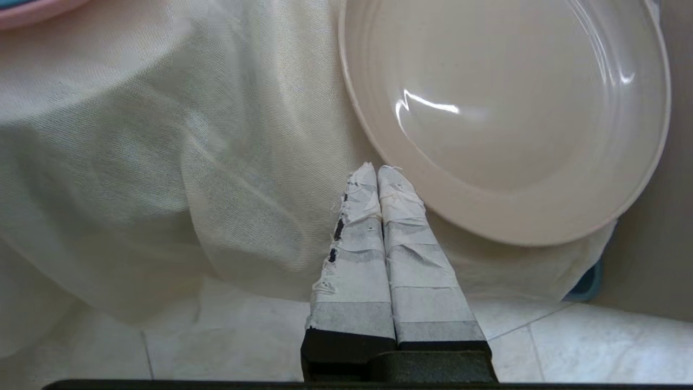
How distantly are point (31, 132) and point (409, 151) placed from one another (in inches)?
6.13

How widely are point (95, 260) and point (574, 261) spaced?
27.4 centimetres

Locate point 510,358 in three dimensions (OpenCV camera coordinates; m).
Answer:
(0.334, 0.327, 0.724)

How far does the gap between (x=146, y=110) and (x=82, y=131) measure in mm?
25

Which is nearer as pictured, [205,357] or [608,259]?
[608,259]

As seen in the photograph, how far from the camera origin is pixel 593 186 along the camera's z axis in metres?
0.199

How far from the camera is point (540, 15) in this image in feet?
0.689

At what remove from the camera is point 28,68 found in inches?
5.06

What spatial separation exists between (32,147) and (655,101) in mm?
316

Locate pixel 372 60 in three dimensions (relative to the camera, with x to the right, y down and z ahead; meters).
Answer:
(0.012, -0.070, 0.178)

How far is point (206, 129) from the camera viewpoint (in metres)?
0.161

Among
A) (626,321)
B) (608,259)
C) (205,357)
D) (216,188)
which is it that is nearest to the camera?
(216,188)

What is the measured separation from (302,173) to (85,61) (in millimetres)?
96

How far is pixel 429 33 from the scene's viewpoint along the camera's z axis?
190 mm

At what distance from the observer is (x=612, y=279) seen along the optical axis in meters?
0.236

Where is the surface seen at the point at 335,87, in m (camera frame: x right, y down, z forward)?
(-0.006, -0.055, 0.170)

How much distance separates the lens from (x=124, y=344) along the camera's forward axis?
0.543 m

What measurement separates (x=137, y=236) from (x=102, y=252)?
0.033m

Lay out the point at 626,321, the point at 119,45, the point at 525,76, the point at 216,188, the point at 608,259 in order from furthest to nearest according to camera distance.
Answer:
the point at 626,321 > the point at 608,259 > the point at 525,76 > the point at 216,188 > the point at 119,45

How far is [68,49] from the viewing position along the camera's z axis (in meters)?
0.133

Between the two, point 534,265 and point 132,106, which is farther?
point 534,265

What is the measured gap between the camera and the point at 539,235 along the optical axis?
174mm

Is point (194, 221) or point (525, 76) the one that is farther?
point (525, 76)
